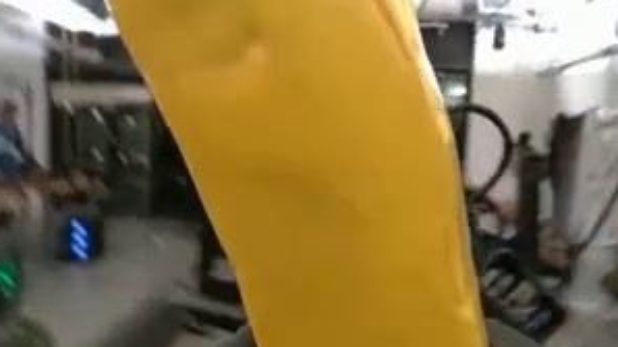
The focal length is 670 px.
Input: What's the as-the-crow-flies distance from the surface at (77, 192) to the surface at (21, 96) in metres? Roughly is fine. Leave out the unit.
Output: 0.9
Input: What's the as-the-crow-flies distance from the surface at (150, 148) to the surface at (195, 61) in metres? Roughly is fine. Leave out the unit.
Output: 6.1
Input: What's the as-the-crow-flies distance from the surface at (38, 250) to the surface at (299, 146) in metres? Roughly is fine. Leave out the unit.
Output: 5.8
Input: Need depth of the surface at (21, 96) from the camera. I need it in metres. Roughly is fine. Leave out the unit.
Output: 5.3
